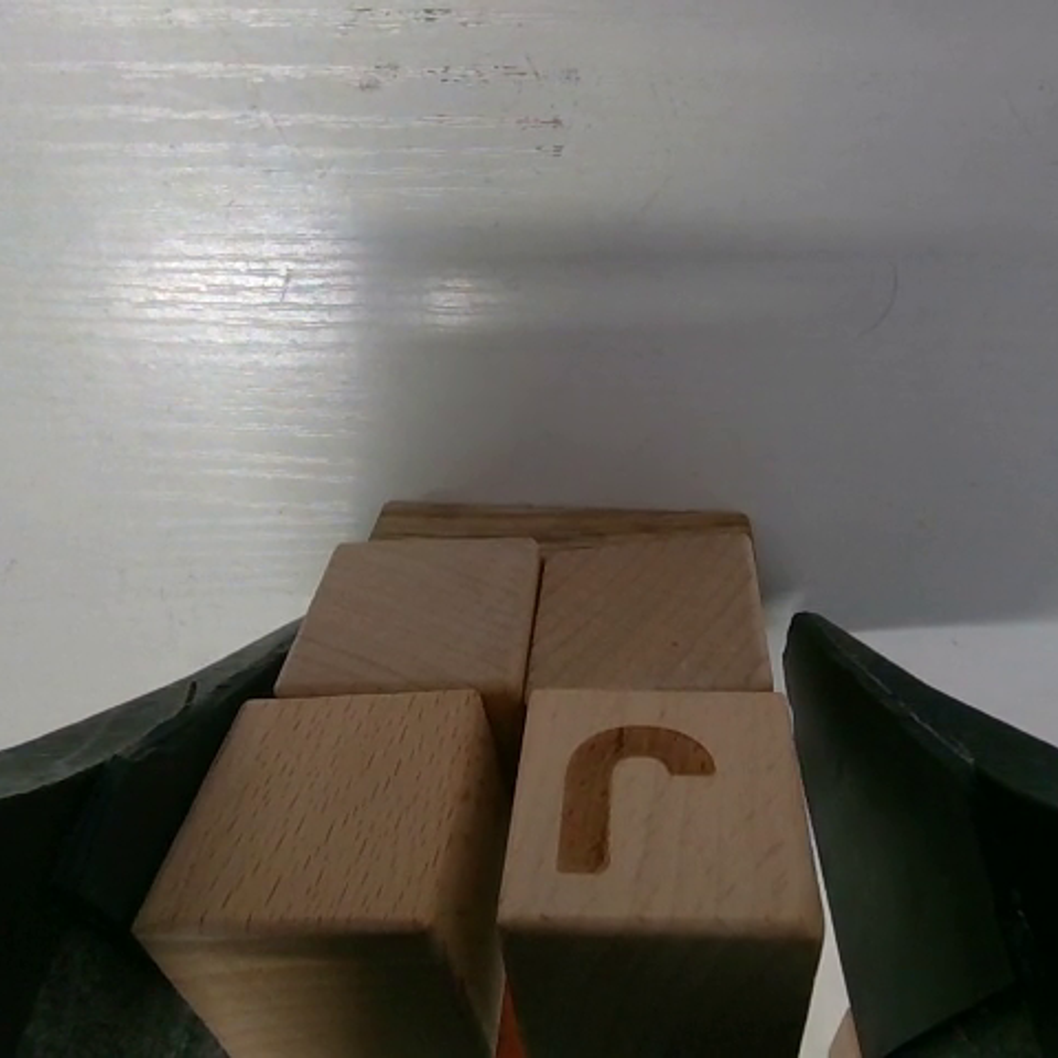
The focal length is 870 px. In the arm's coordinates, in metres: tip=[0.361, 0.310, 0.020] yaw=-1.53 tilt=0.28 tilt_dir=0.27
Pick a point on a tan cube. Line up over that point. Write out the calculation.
Tan cube: pixel (660, 893)
Where the gripper would land: (566, 632)
Gap right in the picture: about 0.016 m
Gap up in the picture: about 0.027 m (measured in the arm's xy plane; from this camera angle, the point appears below the landing spot)
Picture right, in the arm's axes = (cos(yaw), sin(yaw)) = (cos(-1.53), sin(-1.53)) = (0.041, -0.999)
Picture up, in the arm's axes = (-sin(yaw), cos(yaw)) = (0.999, 0.041)
Move = gap right * picture right + gap up * picture up = 0.016 * (0.041, -0.999) + 0.027 * (0.999, 0.041) = (0.028, -0.015) m
Target = tip + move = (0.361, 0.310) + (0.028, -0.015) = (0.389, 0.295) m
Distance to move = sqrt(0.028^2 + (-0.015)^2) = 0.032 m
Already lined up (within 0.02 m)? 0.032 >= 0.02, so no
